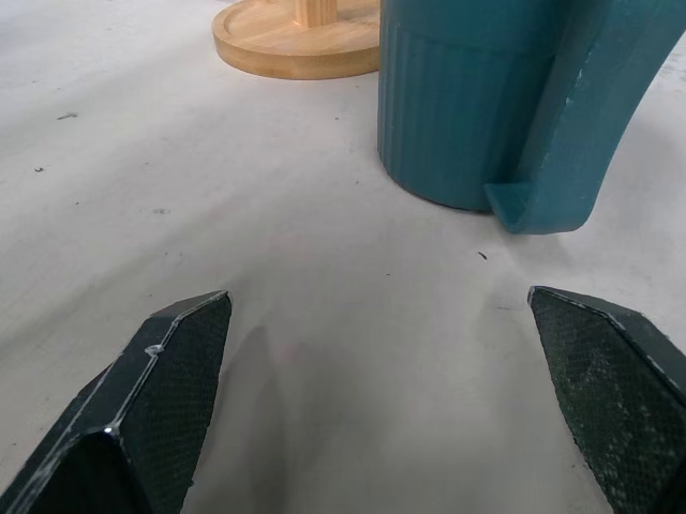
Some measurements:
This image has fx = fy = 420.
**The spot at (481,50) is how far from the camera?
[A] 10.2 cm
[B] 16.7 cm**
[A]

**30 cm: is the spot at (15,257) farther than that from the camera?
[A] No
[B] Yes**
[A]

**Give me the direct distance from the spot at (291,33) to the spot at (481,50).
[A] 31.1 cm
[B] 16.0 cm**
[B]

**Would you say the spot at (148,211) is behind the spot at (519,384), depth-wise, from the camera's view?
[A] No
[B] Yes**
[B]

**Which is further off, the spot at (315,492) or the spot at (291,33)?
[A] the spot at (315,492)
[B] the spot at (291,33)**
[B]

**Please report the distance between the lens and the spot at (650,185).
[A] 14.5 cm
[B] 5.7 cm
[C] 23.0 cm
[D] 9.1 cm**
[A]

